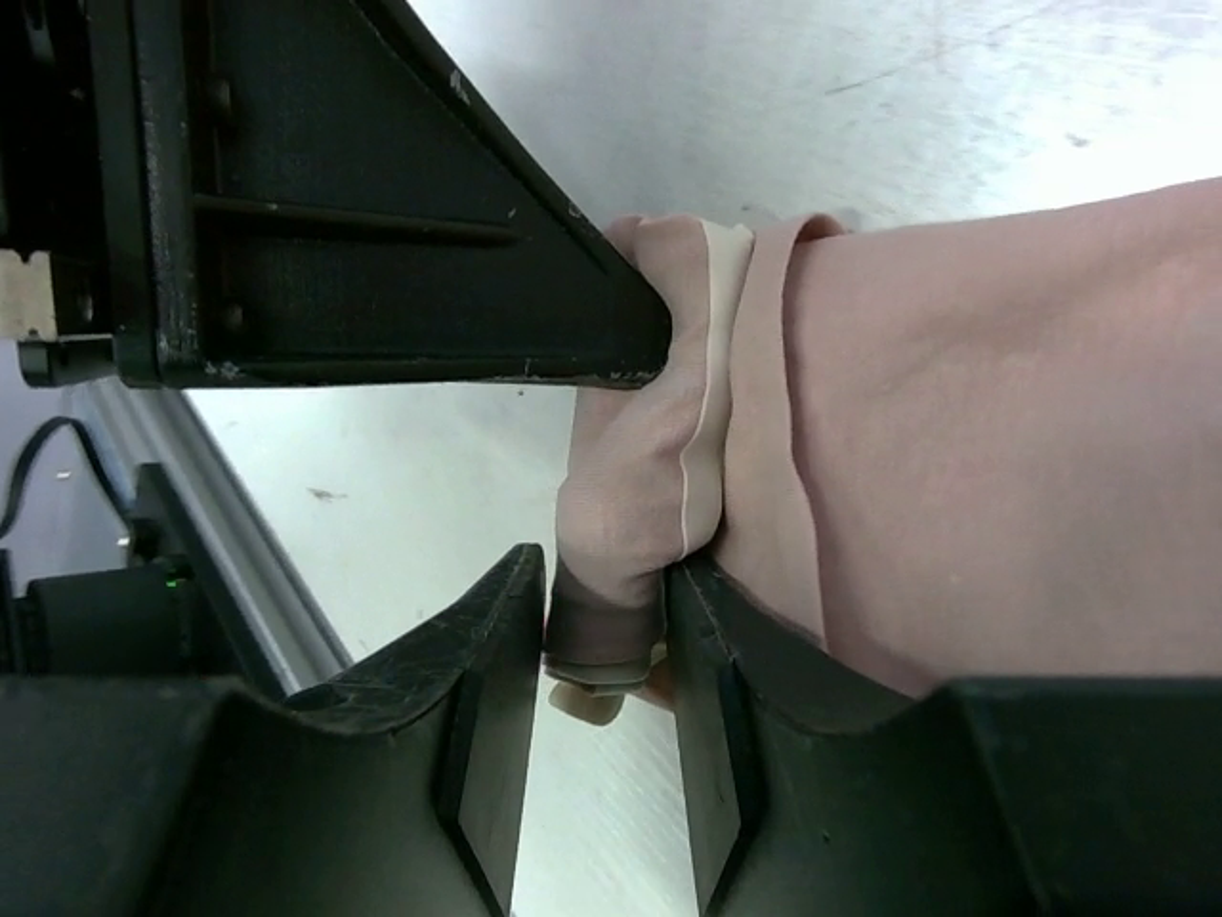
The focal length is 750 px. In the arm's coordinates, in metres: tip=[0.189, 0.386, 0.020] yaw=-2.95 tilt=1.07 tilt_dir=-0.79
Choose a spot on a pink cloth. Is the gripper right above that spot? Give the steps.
Pink cloth: pixel (974, 453)
Going straight down, the gripper lands at: (592, 550)
Offset right in the image ≈ 0.067 m
Offset up in the image ≈ 0.022 m
Image right, in the arm's axes = (cos(yaw), sin(yaw)) = (cos(-2.95), sin(-2.95)) = (-0.982, -0.190)
Image up, in the arm's axes = (-sin(yaw), cos(yaw)) = (0.190, -0.982)
Move = offset right · image right + offset up · image up = 0.067 · (-0.982, -0.190) + 0.022 · (0.190, -0.982) = (-0.062, -0.034) m
Goal = tip + move = (0.189, 0.386) + (-0.062, -0.034) = (0.127, 0.352) m
Distance to move = √((-0.062)² + (-0.034)²) = 0.071 m
Lined up (within 0.02 m)? 0.071 ≥ 0.02, so no
